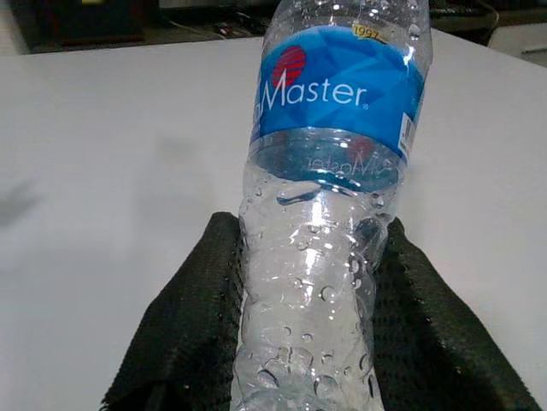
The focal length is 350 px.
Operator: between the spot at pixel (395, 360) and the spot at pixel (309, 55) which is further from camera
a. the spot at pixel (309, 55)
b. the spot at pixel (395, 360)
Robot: a
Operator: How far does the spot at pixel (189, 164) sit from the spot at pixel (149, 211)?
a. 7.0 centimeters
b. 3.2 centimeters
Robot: a
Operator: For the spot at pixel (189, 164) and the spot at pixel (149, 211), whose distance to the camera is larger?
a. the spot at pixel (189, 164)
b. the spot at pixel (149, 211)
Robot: a
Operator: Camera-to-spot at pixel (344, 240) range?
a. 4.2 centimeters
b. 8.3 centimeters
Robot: b
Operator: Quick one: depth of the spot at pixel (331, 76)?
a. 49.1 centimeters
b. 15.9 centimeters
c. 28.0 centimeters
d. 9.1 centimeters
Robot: d
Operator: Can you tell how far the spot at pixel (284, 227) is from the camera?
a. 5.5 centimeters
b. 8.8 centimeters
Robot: b
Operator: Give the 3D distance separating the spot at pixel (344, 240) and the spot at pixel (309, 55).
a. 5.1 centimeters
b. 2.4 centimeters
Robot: a
